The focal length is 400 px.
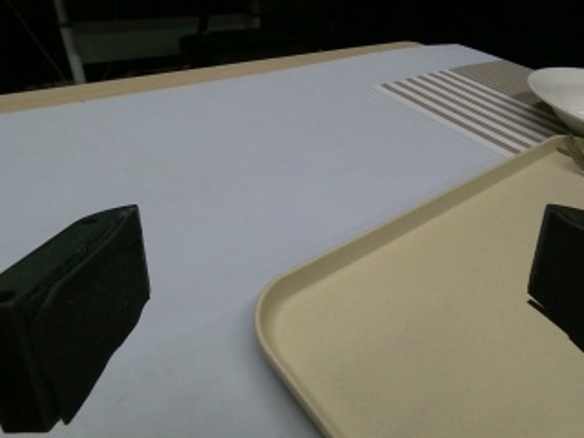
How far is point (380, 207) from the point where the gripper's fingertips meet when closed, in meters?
0.180

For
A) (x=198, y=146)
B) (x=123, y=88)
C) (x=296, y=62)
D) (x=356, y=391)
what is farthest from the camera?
(x=296, y=62)

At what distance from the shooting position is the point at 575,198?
0.998ft

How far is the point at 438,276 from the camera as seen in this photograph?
0.754 ft

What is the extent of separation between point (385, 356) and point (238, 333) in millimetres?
73

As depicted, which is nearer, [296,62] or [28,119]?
[28,119]

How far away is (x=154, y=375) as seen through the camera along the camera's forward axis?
18.0 cm

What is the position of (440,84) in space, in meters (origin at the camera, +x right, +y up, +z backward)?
(0.190, 0.171, -0.493)

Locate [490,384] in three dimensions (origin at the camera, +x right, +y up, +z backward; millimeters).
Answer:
(92, -77, -179)

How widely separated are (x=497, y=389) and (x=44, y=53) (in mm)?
1825

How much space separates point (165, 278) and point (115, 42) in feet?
5.089

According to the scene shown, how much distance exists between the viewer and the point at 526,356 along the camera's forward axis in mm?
191

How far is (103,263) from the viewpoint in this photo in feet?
0.233

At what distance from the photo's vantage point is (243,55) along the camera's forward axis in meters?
1.161

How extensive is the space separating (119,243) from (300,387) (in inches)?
4.57

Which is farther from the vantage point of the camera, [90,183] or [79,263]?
[90,183]

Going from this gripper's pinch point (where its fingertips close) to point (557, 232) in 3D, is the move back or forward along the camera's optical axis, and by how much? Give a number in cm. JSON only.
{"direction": "back", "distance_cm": 2.7}

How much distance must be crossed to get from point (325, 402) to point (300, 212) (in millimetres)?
135

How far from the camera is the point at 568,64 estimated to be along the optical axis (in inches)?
27.84

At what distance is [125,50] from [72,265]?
1.692m

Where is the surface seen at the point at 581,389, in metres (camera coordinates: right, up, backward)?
(0.137, -0.081, -0.178)

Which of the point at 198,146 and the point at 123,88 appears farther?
the point at 123,88

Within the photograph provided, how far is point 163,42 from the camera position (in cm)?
153.2

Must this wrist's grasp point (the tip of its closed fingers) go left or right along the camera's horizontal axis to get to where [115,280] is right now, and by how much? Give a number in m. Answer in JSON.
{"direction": "left", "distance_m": 0.049}

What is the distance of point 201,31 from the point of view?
109.9 cm

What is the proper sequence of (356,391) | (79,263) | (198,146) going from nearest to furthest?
(79,263), (356,391), (198,146)

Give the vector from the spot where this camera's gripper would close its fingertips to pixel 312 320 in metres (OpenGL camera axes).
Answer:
(-0.005, -0.050, -0.092)
